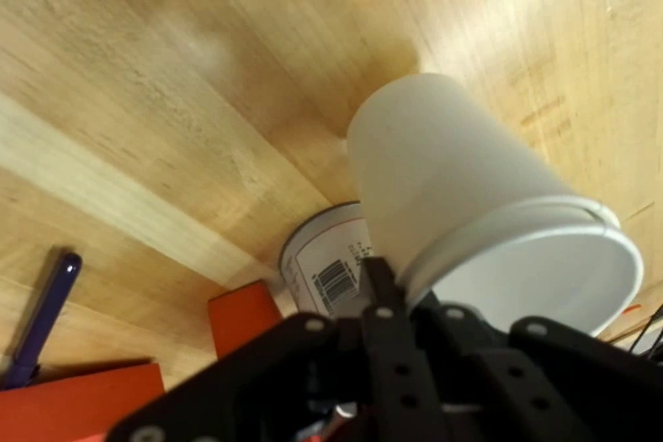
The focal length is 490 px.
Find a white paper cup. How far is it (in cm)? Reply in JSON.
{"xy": [457, 159], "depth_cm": 16.1}
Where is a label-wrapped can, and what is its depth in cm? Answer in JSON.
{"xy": [321, 259], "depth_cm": 24.6}
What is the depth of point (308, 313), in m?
0.122
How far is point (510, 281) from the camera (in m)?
0.187
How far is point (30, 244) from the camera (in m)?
0.212
